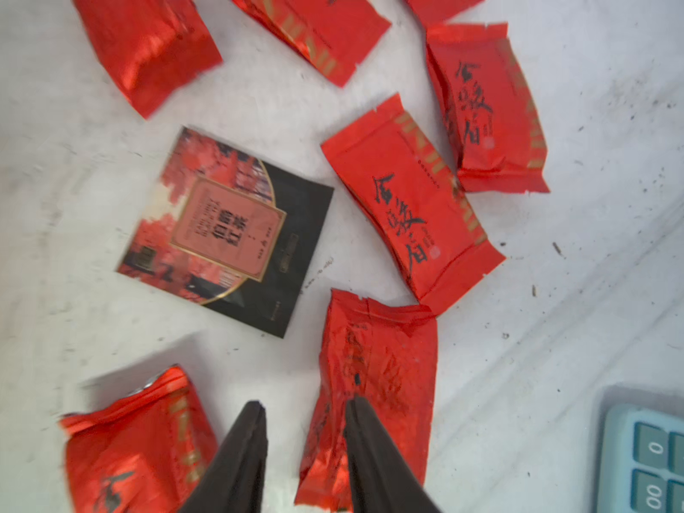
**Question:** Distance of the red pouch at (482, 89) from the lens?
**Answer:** Maybe 16.3 cm.

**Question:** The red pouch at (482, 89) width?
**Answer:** Roughly 5.2 cm.

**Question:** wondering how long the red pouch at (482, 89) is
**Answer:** It measures roughly 10.3 cm.

